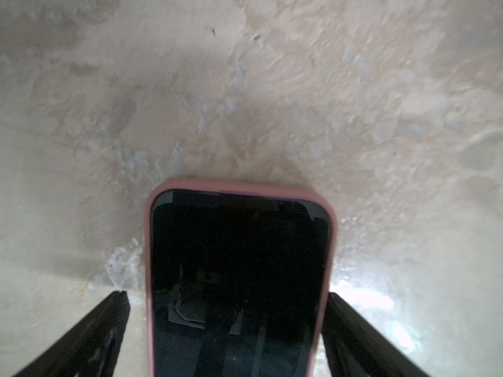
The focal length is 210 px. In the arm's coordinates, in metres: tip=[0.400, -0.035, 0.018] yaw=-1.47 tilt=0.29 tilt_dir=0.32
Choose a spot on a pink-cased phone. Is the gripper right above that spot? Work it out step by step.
Pink-cased phone: at (239, 277)
Spot straight below the gripper: (226, 302)
Gap right in the image ≈ 0.006 m
Gap up in the image ≈ 0.018 m
Image right, in the arm's axes = (cos(yaw), sin(yaw)) = (cos(-1.47), sin(-1.47)) = (0.101, -0.995)
Image up, in the arm's axes = (-sin(yaw), cos(yaw)) = (0.995, 0.101)
Move = gap right × image right + gap up × image up = 0.006 × (0.101, -0.995) + 0.018 × (0.995, 0.101) = (0.019, -0.004) m
Target = tip + move = (0.400, -0.035) + (0.019, -0.004) = (0.419, -0.039) m
Distance to move = √(0.019² + (-0.004)²) = 0.019 m
Lined up (within 0.02 m)? 0.019 < 0.02, so yes
